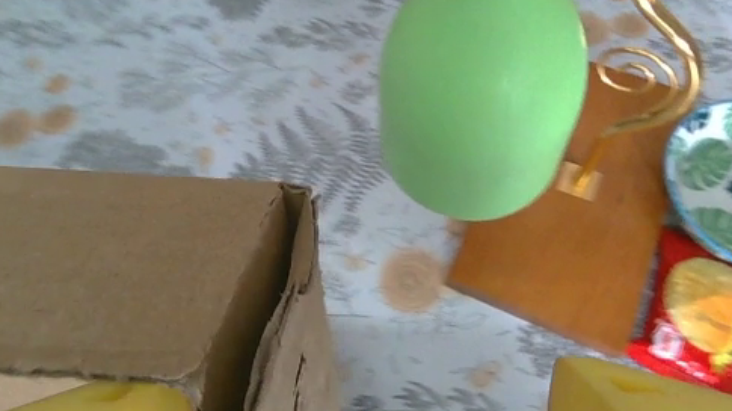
Input: Could the gripper sweep through the whole right half of the photo and hit the part of the wooden board at pixel 565,263? Format: JSON
Output: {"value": "yes"}
Input: If the camera were level and pointing due south, would the red packet at pixel 716,309 be toward the east or west? Format: JSON
Output: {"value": "west"}
